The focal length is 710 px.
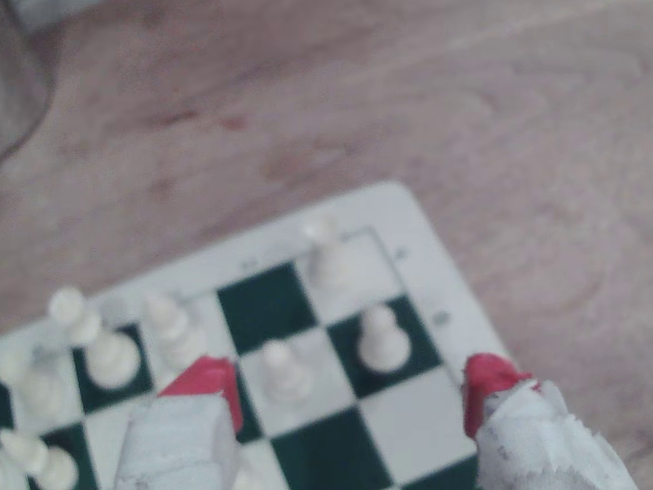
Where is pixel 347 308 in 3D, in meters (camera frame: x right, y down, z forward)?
(0.009, 0.026, 0.290)

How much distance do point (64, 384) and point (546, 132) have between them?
0.854 ft

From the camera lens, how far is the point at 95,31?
46.0 cm

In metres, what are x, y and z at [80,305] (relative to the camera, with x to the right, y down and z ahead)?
(-0.095, 0.023, 0.251)

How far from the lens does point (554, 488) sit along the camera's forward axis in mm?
78

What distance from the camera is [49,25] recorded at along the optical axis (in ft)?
1.59

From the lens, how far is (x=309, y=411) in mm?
264

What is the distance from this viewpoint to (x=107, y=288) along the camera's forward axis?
0.32m

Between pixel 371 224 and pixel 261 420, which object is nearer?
pixel 261 420

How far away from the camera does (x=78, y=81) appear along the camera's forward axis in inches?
16.71

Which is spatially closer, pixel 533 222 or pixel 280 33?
pixel 533 222

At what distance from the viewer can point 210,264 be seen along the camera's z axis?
0.32 metres

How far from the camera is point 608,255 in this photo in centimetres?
28.4

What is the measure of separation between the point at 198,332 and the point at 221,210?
72 millimetres

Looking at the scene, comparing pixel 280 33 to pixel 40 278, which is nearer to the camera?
pixel 40 278

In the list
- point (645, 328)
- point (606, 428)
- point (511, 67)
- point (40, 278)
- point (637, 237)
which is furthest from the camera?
point (511, 67)

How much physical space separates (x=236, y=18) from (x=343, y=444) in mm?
293

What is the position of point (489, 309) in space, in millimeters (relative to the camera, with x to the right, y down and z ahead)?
(66, 26, 279)

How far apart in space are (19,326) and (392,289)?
18.4cm

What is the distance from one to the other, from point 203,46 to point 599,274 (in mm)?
275

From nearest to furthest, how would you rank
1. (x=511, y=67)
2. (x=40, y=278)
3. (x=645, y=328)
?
1. (x=645, y=328)
2. (x=40, y=278)
3. (x=511, y=67)

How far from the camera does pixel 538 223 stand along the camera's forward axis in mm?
300

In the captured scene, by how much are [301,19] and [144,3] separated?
5.27 inches
